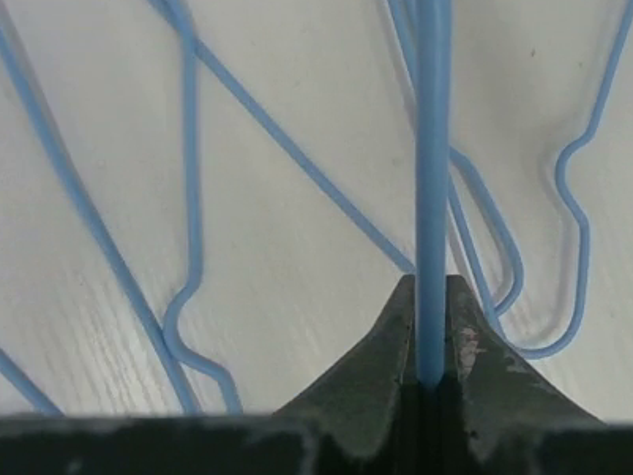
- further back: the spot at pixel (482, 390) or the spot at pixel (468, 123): spot at pixel (468, 123)
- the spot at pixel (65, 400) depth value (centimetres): 24.4
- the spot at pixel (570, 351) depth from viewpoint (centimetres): 25.3
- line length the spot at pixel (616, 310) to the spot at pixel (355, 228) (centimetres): 10.8
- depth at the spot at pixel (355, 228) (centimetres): 25.0
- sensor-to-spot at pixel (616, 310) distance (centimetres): 25.4
